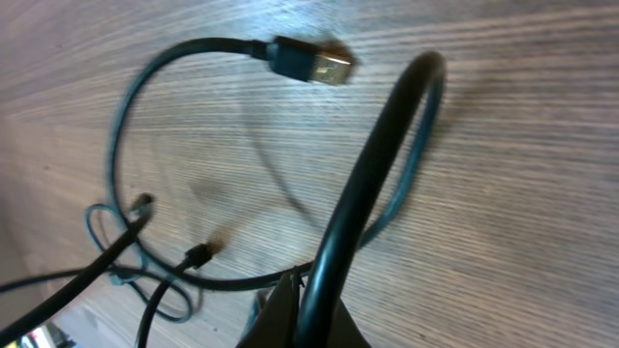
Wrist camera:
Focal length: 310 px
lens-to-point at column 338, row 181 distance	15.8 centimeters
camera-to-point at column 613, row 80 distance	9.2 centimeters
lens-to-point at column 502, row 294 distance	13.1 centimeters
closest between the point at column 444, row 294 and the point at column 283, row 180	the point at column 444, row 294
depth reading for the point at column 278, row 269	20.8 centimeters
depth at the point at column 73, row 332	66.4 centimeters
